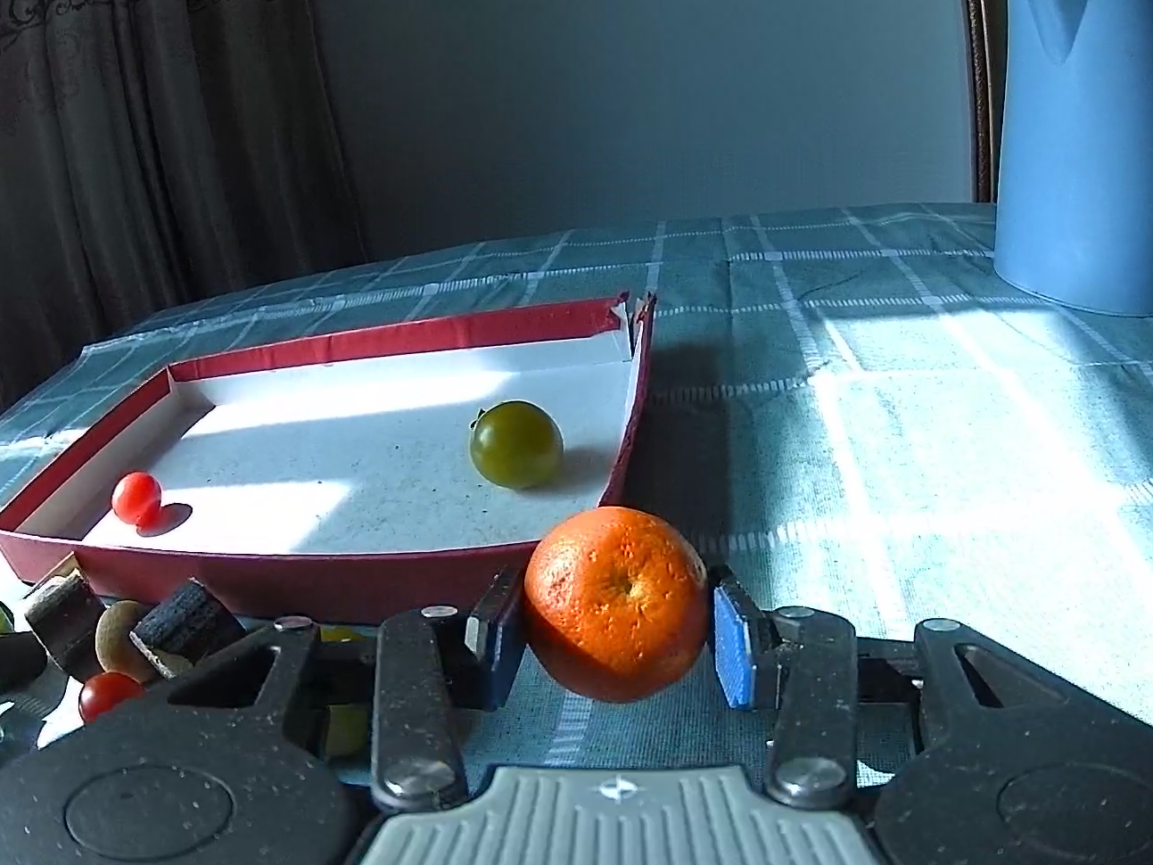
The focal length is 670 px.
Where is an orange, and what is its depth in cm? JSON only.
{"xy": [615, 597], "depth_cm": 11.6}
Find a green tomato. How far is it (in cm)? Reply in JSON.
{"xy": [516, 443], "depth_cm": 25.1}
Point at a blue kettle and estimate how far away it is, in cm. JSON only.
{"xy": [1091, 202], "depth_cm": 32.5}
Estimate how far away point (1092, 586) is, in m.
0.164
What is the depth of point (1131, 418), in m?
0.236
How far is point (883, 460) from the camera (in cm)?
24.2
